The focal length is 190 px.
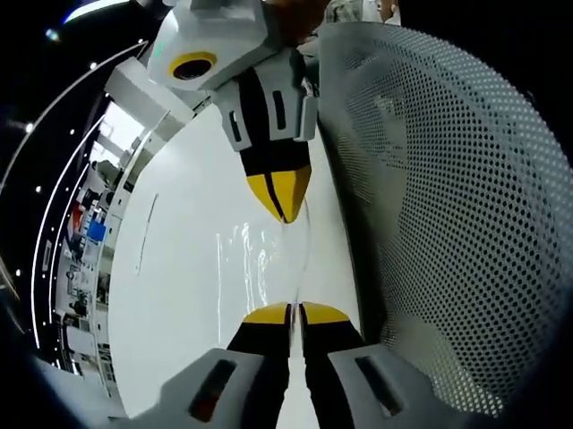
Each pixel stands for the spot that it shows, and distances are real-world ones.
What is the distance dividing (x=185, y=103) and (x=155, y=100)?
1.169 metres

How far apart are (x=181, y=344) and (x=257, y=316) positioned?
28.7 centimetres

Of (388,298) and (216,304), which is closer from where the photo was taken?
(388,298)

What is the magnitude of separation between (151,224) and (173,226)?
17.7cm

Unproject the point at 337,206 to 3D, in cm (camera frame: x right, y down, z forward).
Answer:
(5.1, -1.1, 20.9)

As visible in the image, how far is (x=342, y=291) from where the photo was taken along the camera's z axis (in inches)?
6.59

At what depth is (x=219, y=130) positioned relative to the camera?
0.473m

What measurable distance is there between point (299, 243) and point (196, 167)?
1.234ft

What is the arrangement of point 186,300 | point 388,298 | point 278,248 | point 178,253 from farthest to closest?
point 178,253 > point 186,300 > point 278,248 > point 388,298

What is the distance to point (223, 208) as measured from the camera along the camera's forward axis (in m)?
0.305

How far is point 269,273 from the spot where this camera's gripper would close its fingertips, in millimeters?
93

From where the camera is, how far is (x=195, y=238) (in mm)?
313

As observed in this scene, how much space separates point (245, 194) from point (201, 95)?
511.2 cm

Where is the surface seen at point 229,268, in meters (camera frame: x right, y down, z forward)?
(-0.086, 0.073, 0.245)

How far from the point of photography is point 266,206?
6.28 inches

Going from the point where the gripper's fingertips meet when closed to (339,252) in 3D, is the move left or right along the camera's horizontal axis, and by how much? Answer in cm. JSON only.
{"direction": "right", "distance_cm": 5.1}

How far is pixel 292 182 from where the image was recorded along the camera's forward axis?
13.3 centimetres

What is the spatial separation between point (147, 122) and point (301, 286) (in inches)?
193.35

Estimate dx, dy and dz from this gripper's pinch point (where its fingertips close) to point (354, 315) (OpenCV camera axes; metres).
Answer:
(0.061, 0.043, 0.028)

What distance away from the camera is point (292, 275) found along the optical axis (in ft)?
0.653

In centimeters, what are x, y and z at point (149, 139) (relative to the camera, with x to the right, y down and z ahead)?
(-231.9, -124.0, 227.1)

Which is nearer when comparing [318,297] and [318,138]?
[318,297]

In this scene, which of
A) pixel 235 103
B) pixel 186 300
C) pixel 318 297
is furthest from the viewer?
pixel 186 300

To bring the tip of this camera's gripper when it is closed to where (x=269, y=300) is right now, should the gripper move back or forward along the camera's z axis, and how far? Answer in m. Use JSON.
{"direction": "forward", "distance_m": 0.074}

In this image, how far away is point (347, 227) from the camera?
0.203 metres

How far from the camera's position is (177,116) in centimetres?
320.2
